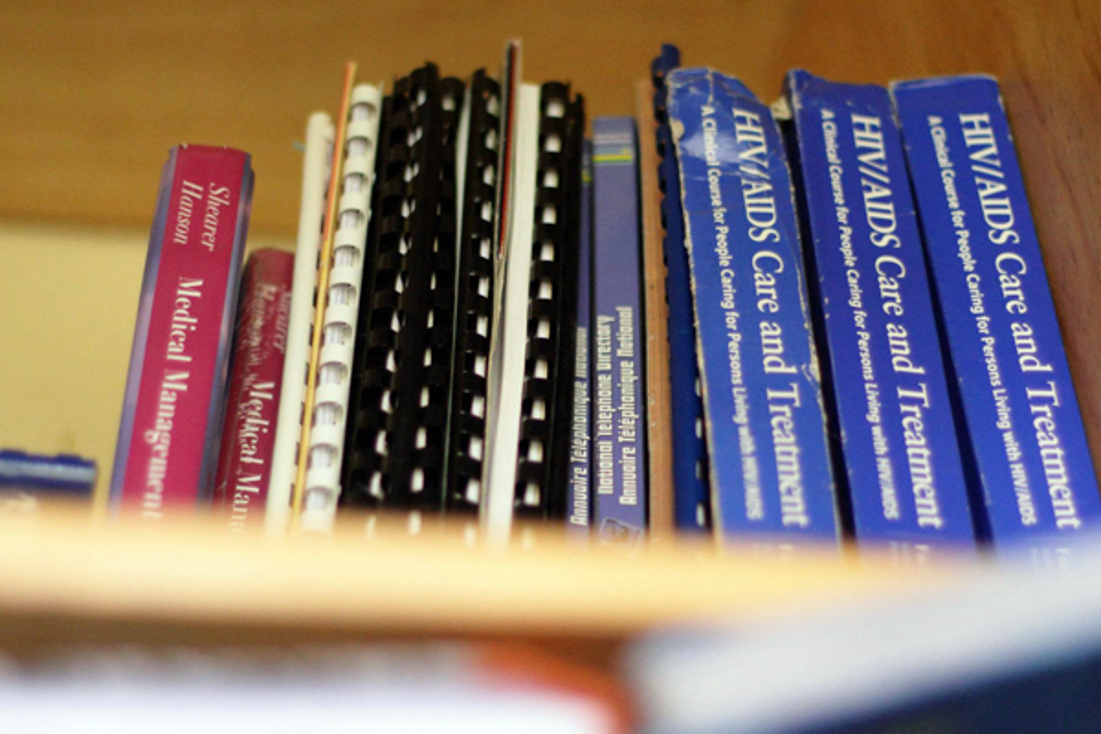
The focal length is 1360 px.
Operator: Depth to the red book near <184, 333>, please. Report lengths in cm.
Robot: It's about 73.4 cm away.
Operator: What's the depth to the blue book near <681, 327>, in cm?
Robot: I'd say 74.8 cm.
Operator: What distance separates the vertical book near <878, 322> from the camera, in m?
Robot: The depth is 0.740 m.
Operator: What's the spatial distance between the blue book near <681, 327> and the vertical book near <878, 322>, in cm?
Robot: Around 10.6 cm, point to point.
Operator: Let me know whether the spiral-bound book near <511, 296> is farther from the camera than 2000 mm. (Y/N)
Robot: N
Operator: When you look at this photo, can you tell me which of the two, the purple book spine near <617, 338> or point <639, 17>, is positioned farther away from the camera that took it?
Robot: Point <639, 17> is further away.
